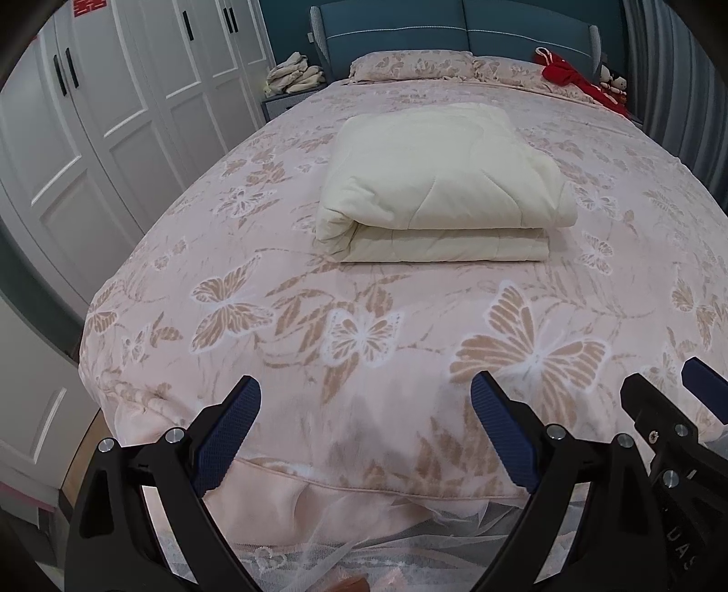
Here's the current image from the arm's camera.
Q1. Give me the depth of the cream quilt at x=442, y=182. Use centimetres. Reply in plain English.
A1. 22.3cm.

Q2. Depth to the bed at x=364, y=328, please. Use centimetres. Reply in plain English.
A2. Depth: 24.6cm.

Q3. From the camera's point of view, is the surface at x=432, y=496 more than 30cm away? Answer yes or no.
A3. No

